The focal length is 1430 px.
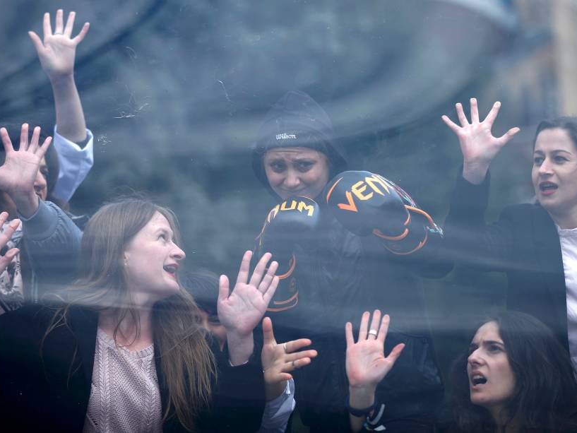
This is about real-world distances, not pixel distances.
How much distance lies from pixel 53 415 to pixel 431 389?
3.90ft

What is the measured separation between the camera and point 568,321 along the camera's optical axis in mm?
4354

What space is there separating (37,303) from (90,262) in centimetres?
24

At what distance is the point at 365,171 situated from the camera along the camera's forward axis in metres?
4.63

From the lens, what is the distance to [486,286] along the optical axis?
457cm

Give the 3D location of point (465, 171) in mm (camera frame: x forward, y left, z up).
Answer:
(4466, -554, 141)

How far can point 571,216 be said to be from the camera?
4.40 meters

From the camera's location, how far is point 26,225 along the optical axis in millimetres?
4779

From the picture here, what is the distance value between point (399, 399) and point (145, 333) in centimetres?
87

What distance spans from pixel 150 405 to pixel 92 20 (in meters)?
1.48

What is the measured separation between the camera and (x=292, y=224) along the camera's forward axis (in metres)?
4.54

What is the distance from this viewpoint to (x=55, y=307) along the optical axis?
470cm

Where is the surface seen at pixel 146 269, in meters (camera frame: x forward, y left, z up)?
(4.67, 0.46, -0.17)

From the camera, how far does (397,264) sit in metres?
4.54

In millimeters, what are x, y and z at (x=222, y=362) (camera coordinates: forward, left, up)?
(4562, 212, -467)

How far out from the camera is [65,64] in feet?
16.5

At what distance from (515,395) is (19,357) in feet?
5.18

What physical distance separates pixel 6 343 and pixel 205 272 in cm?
71
